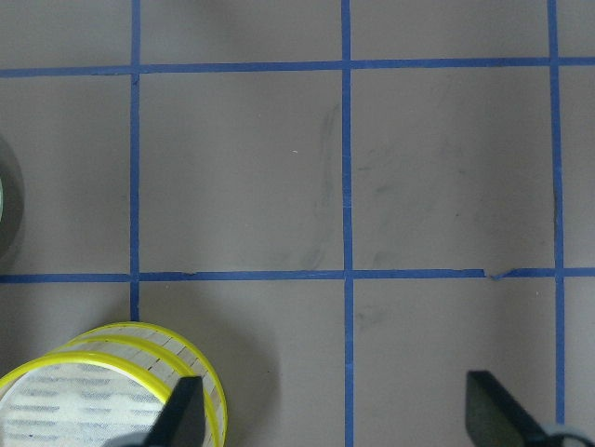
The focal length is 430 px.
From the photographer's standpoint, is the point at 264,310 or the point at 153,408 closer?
the point at 153,408

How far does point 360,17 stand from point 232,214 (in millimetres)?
268

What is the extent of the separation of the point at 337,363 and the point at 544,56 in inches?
16.56

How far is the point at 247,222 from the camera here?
0.490 meters

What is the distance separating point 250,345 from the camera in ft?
1.603

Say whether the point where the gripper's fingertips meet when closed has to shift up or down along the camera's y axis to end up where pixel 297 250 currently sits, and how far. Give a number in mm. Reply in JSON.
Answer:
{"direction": "up", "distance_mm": 26}

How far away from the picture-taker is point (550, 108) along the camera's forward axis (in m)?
0.486

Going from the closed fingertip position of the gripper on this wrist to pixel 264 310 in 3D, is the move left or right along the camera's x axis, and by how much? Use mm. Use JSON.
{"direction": "left", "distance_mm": 55}

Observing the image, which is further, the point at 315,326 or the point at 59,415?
the point at 315,326

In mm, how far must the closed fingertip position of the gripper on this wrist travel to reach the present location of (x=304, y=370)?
345

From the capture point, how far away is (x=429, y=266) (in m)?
0.486

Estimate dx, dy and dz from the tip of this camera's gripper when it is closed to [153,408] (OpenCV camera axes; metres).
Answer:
(-0.151, 0.117, 0.245)

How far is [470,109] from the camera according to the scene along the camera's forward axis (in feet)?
1.598

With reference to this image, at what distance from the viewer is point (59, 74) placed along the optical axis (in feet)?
1.625

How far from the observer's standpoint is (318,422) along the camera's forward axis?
0.486 metres

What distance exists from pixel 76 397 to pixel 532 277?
49.0 cm

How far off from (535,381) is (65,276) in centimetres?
54.8

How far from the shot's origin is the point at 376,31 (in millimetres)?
490

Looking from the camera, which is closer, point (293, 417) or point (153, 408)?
point (153, 408)

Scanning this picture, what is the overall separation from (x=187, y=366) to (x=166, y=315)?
8.0cm

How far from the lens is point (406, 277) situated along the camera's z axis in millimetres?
486

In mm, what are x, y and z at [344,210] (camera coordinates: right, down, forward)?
(47, -11, 488)

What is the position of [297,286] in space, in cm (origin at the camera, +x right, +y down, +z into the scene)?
(-0.6, 7.5, 48.8)

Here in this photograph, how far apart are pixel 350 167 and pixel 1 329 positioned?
444mm

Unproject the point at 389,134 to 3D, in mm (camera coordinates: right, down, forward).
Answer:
(98, -98, 488)
